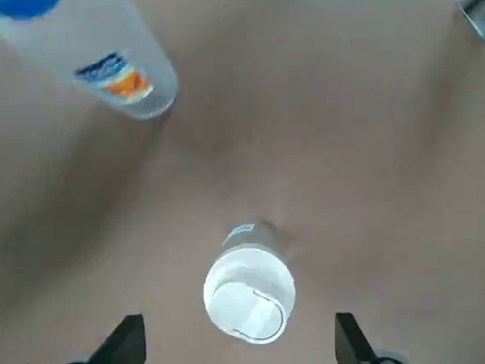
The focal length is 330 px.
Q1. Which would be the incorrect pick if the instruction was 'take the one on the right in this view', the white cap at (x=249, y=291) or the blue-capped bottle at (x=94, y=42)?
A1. The blue-capped bottle.

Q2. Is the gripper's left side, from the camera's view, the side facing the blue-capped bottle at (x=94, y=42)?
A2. Yes.

